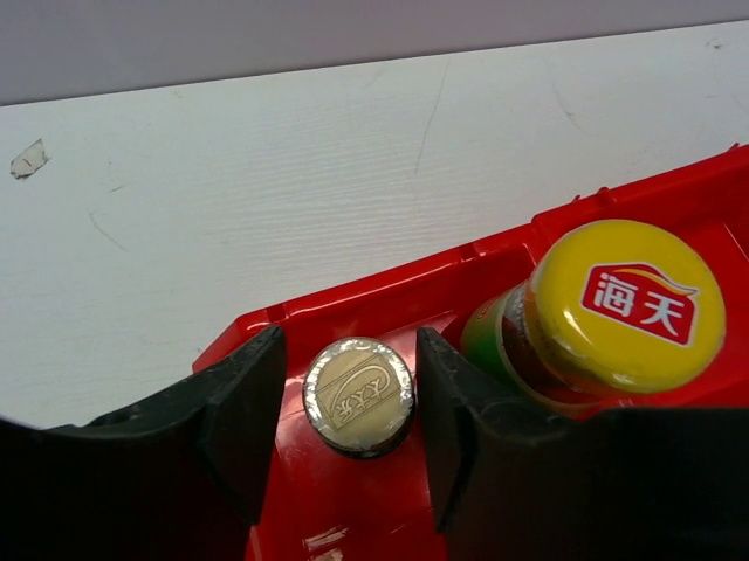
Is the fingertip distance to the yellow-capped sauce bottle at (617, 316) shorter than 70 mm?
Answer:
No.
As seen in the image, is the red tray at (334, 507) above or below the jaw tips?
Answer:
Below.
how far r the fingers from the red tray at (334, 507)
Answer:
139 mm.
